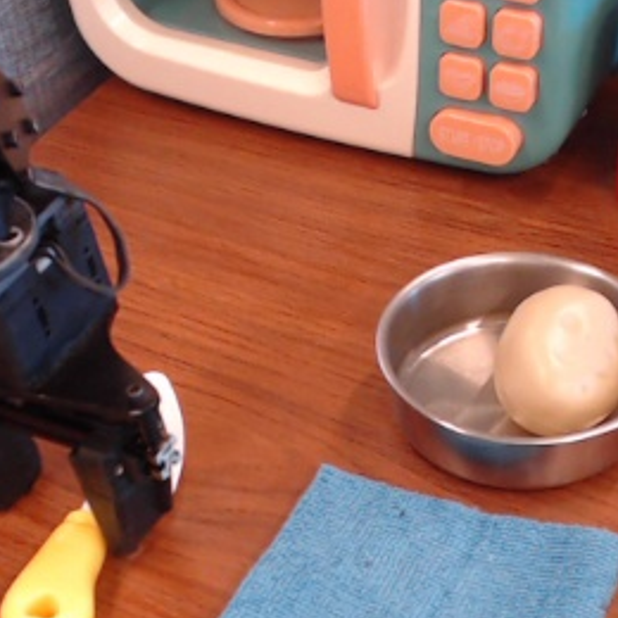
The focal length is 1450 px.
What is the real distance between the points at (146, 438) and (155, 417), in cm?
1.4
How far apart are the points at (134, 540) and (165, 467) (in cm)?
3.4
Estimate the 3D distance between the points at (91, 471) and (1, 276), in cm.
6.4
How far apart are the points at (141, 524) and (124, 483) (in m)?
0.032
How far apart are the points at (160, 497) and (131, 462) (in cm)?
3.6
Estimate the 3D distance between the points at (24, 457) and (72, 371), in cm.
7.5
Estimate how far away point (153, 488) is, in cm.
45.4
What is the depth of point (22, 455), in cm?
48.2
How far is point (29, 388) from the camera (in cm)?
41.6
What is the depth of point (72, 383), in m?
0.416
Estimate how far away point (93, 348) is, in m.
0.426
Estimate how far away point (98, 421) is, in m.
0.419
